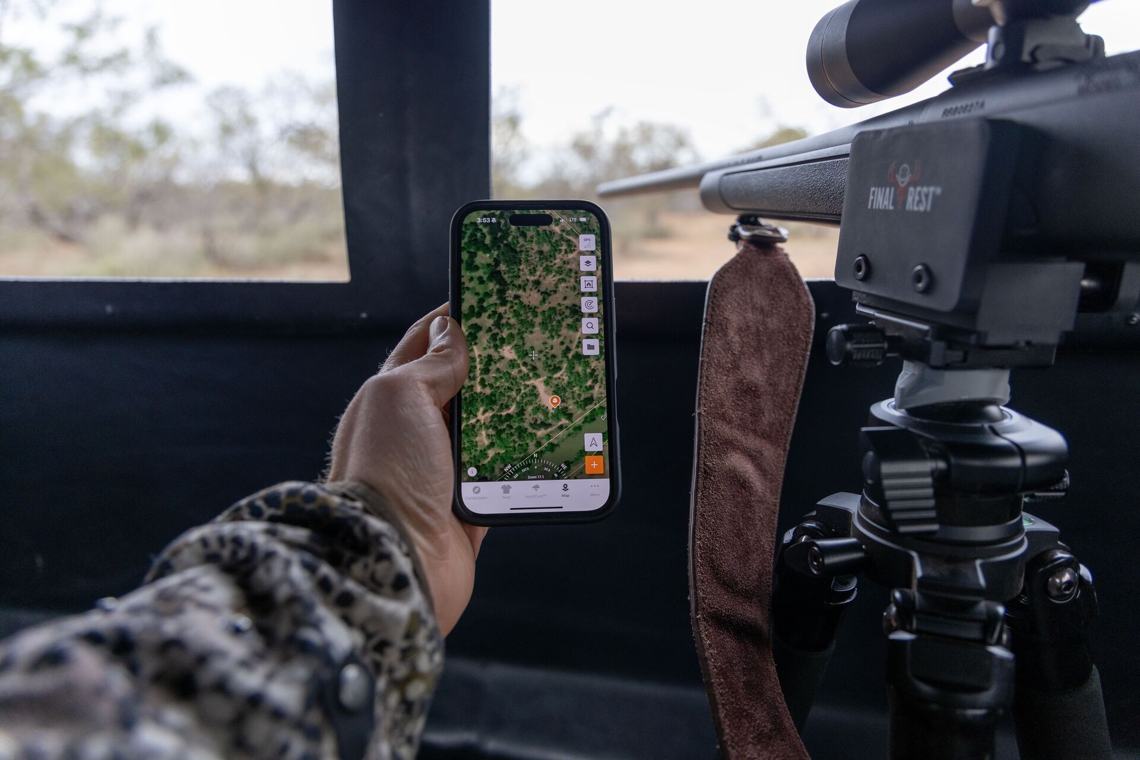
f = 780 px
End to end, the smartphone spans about 152mm.
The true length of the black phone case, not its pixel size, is 151mm.
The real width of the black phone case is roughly 79mm.
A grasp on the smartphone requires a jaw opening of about 68mm.
